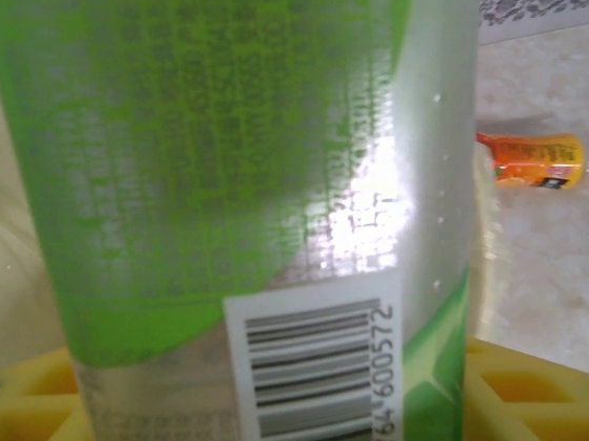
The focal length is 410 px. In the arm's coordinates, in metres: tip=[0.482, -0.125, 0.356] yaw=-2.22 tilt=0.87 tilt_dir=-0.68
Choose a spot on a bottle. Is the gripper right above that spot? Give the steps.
Bottle: pixel (558, 160)
Where the gripper would land: (299, 343)
Error right in the image ≈ 0.281 m
Error up in the image ≈ 0.199 m
Image right, in the arm's axes = (cos(yaw), sin(yaw)) = (cos(-2.22), sin(-2.22)) = (-0.605, -0.797)
Image up, in the arm's axes = (-sin(yaw), cos(yaw)) = (0.797, -0.605)
Move = error right · image right + error up · image up = 0.281 · (-0.605, -0.797) + 0.199 · (0.797, -0.605) = (-0.011, -0.344) m
New position = tip + move = (0.482, -0.125) + (-0.011, -0.344) = (0.471, -0.469) m
Distance to move = √((-0.011)² + (-0.344)²) = 0.344 m
Lined up (within 0.02 m)? 0.344 ≥ 0.02, so no
